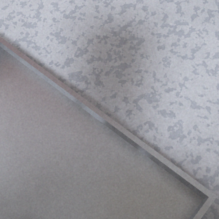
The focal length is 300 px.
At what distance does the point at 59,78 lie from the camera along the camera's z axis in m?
0.142

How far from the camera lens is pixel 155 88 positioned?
135mm

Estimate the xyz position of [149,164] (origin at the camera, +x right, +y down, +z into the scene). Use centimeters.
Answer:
(1.6, 2.2, 12.1)

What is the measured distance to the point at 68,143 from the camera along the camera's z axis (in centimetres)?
12.8

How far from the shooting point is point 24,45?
0.151 m

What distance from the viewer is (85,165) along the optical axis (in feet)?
0.405

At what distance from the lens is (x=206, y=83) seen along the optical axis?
13.3 cm

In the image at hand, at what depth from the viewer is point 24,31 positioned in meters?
0.153

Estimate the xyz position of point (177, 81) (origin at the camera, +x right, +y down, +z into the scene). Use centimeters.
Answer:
(3.0, -1.2, 13.5)

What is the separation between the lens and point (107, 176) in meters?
0.121
